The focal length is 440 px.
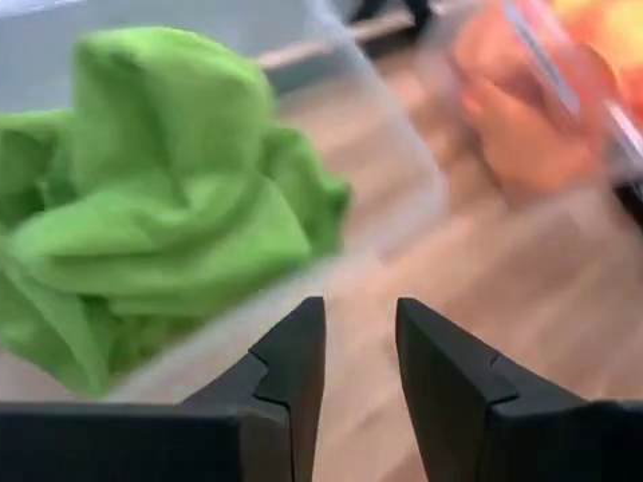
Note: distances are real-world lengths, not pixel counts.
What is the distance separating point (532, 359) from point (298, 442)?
0.405 meters

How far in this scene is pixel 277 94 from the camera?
394 mm

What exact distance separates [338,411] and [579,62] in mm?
325

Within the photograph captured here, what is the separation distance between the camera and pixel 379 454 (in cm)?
33.3

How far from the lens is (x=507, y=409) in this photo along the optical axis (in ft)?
0.185

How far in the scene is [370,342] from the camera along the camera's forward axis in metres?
0.357

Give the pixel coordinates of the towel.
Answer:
(135, 201)

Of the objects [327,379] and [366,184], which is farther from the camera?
[366,184]

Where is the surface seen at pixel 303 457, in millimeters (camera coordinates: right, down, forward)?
(-3, 35, 70)

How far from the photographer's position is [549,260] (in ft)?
1.465

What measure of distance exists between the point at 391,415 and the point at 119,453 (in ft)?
1.121

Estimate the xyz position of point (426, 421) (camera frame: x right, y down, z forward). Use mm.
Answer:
(21, 35, 84)

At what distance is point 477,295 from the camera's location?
405 millimetres

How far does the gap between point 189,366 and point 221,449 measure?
296 millimetres

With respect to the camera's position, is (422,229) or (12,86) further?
(422,229)

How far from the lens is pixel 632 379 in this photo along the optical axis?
43.7 centimetres

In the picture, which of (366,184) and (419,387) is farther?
(366,184)

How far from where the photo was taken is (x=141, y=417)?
0.113 ft
